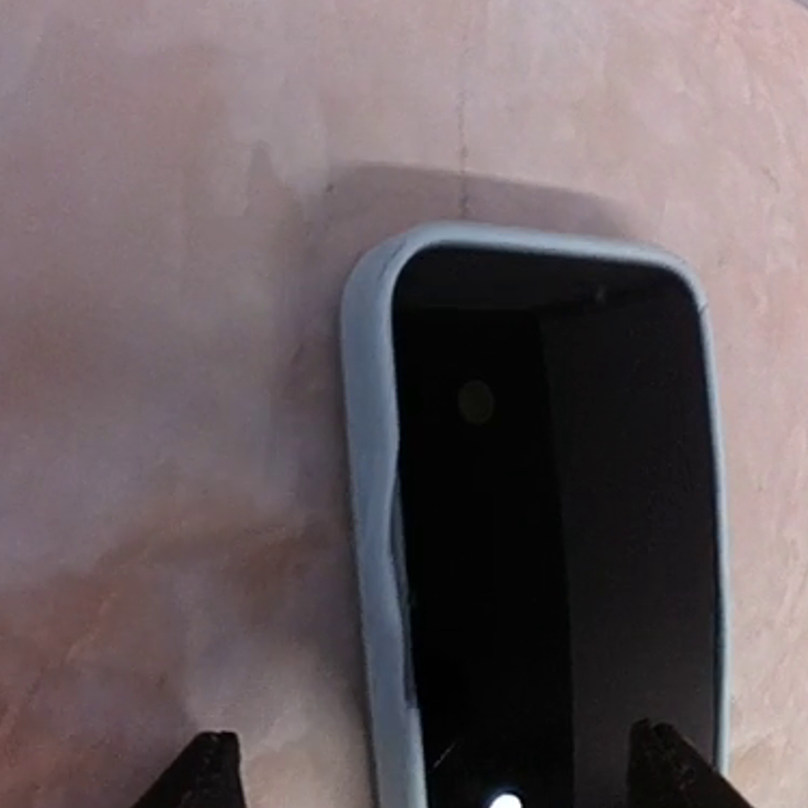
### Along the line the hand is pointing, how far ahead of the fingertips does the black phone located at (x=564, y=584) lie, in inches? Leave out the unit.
1.2

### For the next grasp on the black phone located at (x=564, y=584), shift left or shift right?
right

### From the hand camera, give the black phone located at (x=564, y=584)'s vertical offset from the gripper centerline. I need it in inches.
up: 0.3

